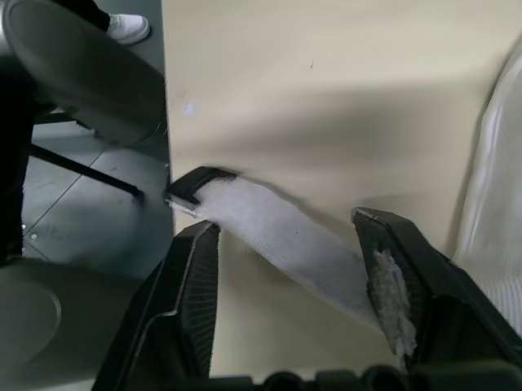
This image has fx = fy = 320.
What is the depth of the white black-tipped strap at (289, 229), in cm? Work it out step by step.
Physical size ~ 2.2 cm
Edge pixels: (270, 262), (303, 207)
Size in the image = sqrt((303 - 270)**2 + (262 - 207)**2) = 64 px
Distance from the camera = focal length * physical size / size in the image = 320 * 2.2 / 64 = 11.0 cm
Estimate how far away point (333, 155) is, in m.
0.117
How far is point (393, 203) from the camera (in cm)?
10.9
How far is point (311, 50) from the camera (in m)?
0.131
